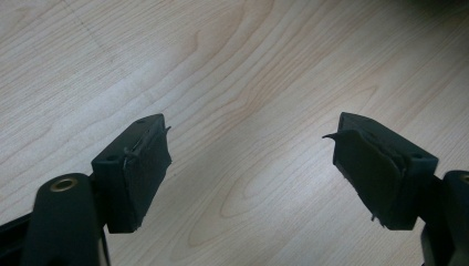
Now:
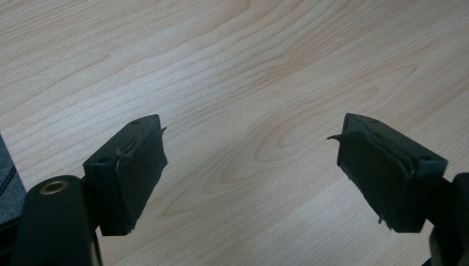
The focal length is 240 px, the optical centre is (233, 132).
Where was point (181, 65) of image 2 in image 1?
hidden
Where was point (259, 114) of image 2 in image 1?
[219, 167]
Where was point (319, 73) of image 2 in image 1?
[277, 111]
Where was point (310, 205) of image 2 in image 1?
[281, 254]
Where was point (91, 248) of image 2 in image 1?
on the gripper
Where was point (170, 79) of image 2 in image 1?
hidden
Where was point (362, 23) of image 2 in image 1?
[317, 48]
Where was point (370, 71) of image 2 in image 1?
[330, 100]
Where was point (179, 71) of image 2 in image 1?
hidden
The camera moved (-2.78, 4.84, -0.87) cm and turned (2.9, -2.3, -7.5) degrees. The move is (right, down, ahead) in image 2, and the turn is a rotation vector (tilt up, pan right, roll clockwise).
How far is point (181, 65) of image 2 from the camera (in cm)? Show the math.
In image 1: hidden, so can't triangulate
Estimated depth: about 19.2 cm
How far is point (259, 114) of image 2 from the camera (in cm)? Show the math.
In image 1: (219, 167)
Lens distortion: small
With the camera's turn undone = (219, 167) rotated by (-2.9, 2.3, 7.5) degrees = (223, 178)
Shift in y = 178 - 114 = 64 px
Pixels from centre = 178 - 132 = 46 px
Depth = (focal length * move down - pixels from centre * move ahead) / shift = (240 * 4.84 - 46 * (-0.87)) / 64 = (1161.6 - (-40.02)) / 64 = 1201.62 / 64 = 18.8 cm
